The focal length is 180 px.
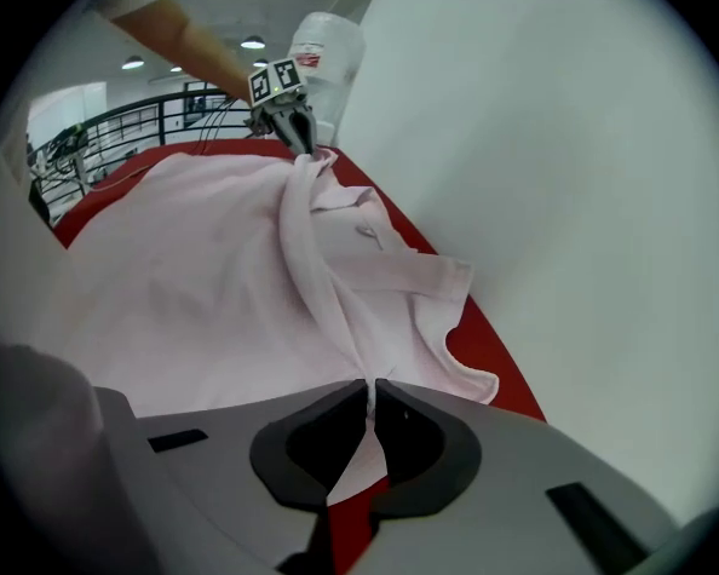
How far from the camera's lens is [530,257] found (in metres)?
0.178

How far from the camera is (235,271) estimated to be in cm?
15.2

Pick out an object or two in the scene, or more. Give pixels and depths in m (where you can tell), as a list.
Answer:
- sleeve (453,318): 0.203 m
- cloth (363,453)

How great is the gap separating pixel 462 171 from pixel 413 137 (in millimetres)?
171

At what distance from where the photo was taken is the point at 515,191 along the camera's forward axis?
0.184 meters

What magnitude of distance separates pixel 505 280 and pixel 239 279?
1.047ft

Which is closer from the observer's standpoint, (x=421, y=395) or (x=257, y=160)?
(x=421, y=395)

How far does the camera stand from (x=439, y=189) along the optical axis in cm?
29.8

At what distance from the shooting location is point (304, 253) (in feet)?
0.551

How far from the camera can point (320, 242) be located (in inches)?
9.02

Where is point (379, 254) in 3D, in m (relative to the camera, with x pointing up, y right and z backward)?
(0.039, 0.024, -0.215)

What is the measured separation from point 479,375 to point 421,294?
11.4cm

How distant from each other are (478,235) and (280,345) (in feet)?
0.976

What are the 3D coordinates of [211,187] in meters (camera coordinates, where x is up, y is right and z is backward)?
(0.156, -0.231, -0.222)

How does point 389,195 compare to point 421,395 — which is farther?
point 389,195

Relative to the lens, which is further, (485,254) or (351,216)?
(351,216)

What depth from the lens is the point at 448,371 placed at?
16.3 centimetres

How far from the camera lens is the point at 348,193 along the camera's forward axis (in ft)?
1.068
